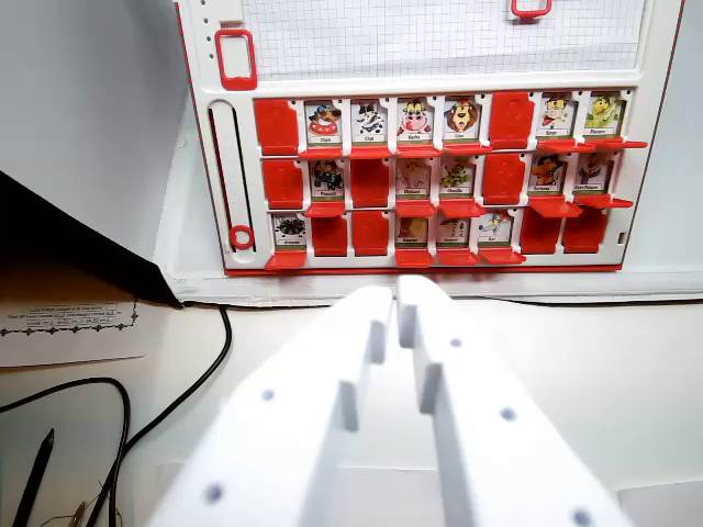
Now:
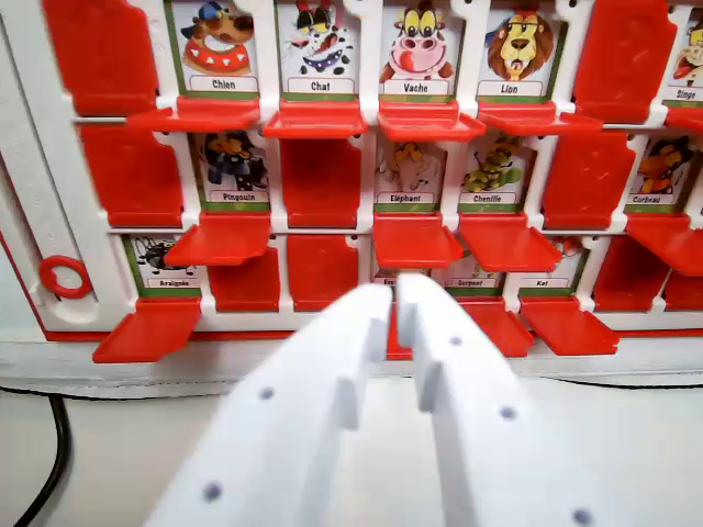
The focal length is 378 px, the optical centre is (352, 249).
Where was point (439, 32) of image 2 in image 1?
[423, 112]
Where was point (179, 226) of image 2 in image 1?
[300, 208]
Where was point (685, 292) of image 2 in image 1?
[575, 241]
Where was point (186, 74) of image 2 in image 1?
[309, 135]
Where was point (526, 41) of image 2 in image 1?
[464, 113]
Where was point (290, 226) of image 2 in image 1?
[354, 206]
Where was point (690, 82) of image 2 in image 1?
[552, 127]
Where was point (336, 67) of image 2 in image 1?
[376, 129]
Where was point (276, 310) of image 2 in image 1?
[345, 254]
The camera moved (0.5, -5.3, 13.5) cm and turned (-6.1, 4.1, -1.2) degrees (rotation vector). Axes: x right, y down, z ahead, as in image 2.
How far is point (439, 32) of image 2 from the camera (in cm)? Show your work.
Same point in image 1: (423, 112)
Lens distortion: small
With the camera's turn undone = (423, 112) rotated by (6.1, -4.1, 1.2) degrees = (401, 68)
Shift in x = 401 - 439 = -38 px
Pixels from centre = 401 - 352 = 49 px
Depth = (focal length * move right - pixels from centre * move ahead) / shift = (378 * 0.5 - 49 * 13.5) / (-38) = (189 - 661.5) / (-38) = -472.5 / (-38) = 12.4 cm
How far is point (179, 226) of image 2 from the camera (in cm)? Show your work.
Same point in image 1: (300, 208)
Lens distortion: small
With the camera's turn undone = (300, 208) rotated by (6.1, -4.1, 1.2) degrees = (272, 164)
Shift in x = 272 - 179 = 93 px
Pixels from centre = 272 - 352 = -80 px
Depth = (focal length * move right - pixels from centre * move ahead) / shift = (378 * 0.5 - (-80) * 13.5) / 93 = (189 - (-1080)) / 93 = 1269 / 93 = 13.6 cm
